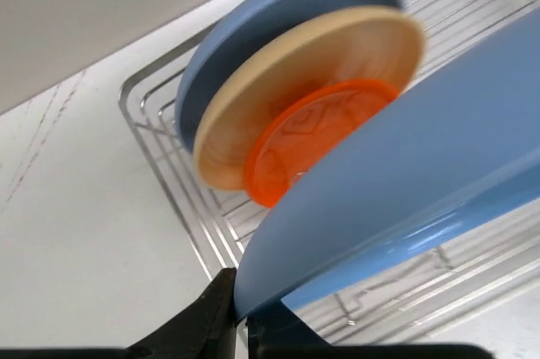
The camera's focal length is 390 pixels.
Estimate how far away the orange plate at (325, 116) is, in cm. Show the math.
True size ≈ 12.9 cm
Edges: (245, 187), (368, 79)
Size in pixels = √((368 − 245)² + (187 − 79)²) = 164 px
Depth = focal length × true size ÷ size in pixels = 390 × 12.9 ÷ 164 = 30.7 cm
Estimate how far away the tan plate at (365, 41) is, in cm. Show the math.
True size ≈ 16.5 cm
Edges: (193, 153), (412, 20)
Size in pixels = √((412 − 193)² + (153 − 20)²) = 256 px
Depth = focal length × true size ÷ size in pixels = 390 × 16.5 ÷ 256 = 25.1 cm
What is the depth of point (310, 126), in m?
0.344
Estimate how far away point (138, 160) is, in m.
0.455
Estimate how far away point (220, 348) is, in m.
0.086
